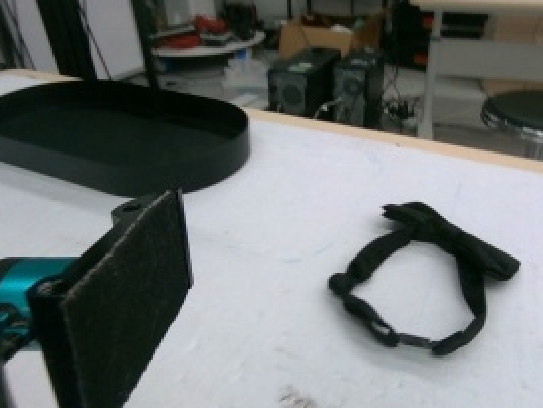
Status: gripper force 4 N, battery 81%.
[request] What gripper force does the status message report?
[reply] The reported gripper force is 4 N.
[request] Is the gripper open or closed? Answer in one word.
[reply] Open
[request] Would you say point (435,396) lies more than 38 centimetres from where the camera is? (Y/N)
[reply] N.
[request] Who's farther from the camera here, point (174,382) or point (400,174)? Tell me briefly.
[reply] I'd go with point (400,174).
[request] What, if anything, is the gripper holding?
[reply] The gripper isn't holding anything that can be seen.
[request] Who's farther from the camera here, point (313,5) or point (338,140)? Tell me briefly.
[reply] That would be point (313,5).
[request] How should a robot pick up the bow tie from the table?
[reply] Pinch it gently by the fabric bow and lift it slowly so the strap doesn't snag.
[request] Could you figure out which of point (380,118) and the black oval tray at (112,132) is farther away? Tell me briefly.
[reply] Looks like point (380,118).
